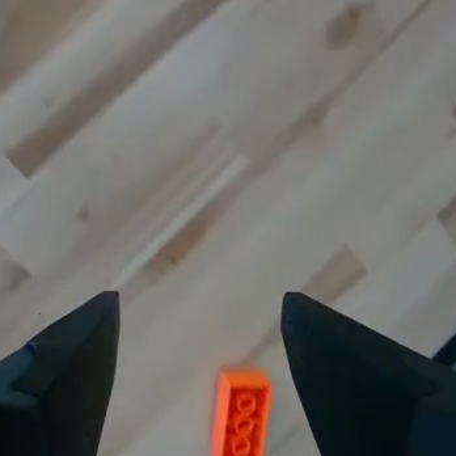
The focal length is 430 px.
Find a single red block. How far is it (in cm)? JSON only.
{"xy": [241, 418], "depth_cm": 29.0}
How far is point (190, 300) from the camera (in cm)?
28.3
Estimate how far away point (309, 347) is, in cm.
9.1
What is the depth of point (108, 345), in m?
0.091
